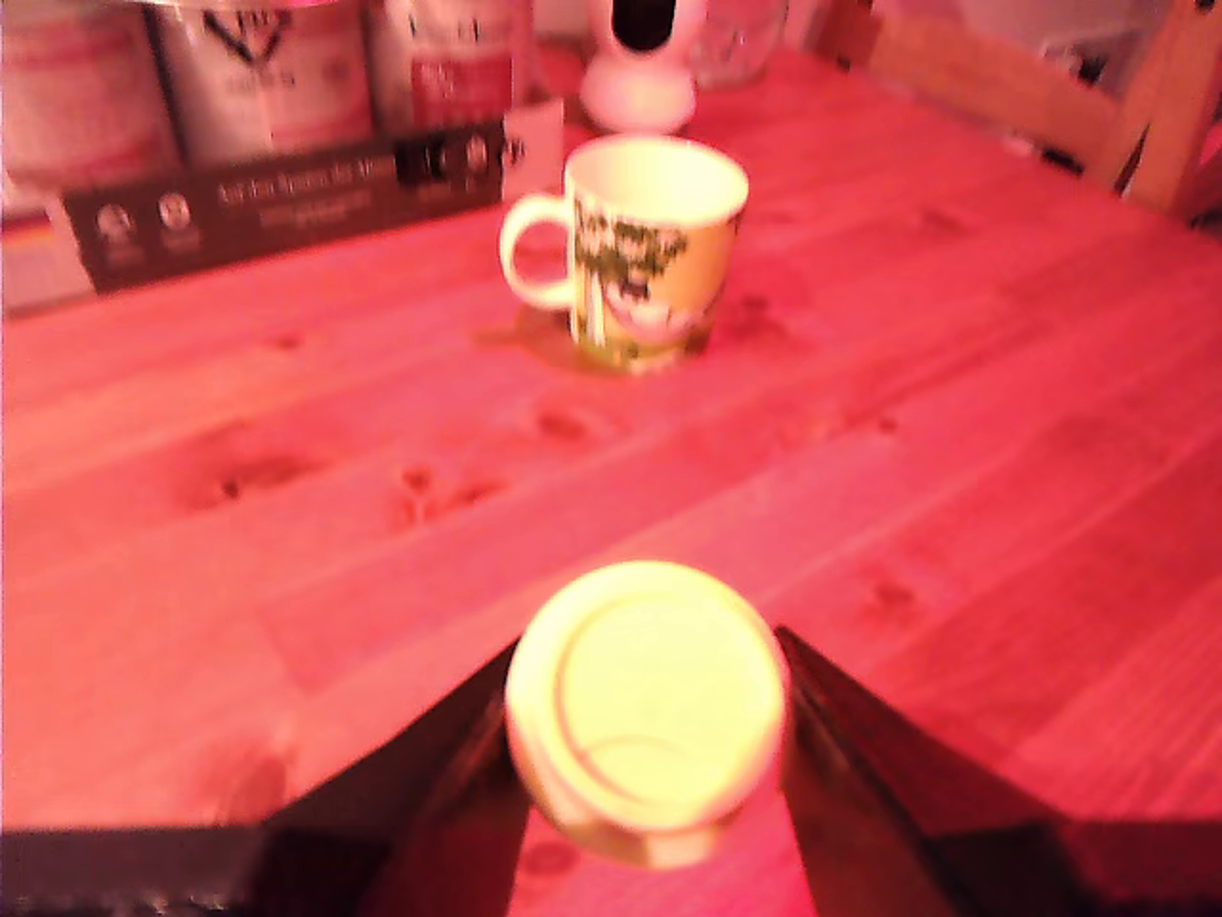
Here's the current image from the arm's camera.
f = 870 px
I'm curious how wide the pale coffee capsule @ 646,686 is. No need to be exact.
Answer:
3 cm
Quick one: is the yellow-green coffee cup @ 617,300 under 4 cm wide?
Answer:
No
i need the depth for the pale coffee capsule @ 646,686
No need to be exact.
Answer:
10 cm
